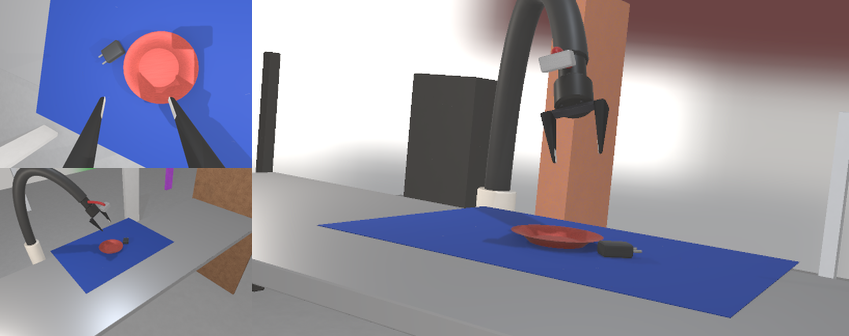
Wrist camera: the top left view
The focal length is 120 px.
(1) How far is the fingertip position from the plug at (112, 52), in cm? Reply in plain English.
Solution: The gap between the jaw tips and the plug at (112, 52) is about 15.7 cm.
